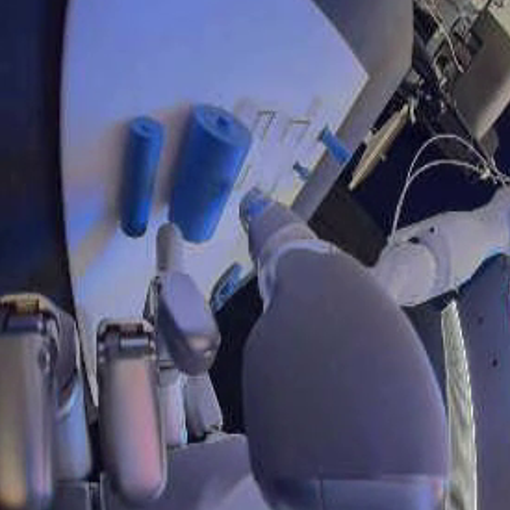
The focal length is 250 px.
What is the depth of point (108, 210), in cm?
11.8
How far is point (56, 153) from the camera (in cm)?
7.9
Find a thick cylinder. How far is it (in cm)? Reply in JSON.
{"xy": [210, 171], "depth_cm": 11.5}
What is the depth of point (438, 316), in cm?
249.5
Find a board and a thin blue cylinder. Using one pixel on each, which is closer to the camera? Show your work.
Board: pixel (188, 17), depth ~ 7.6 cm
Thin blue cylinder: pixel (143, 175), depth ~ 10.0 cm
Depths: 7.6 < 10.0
Closer: board
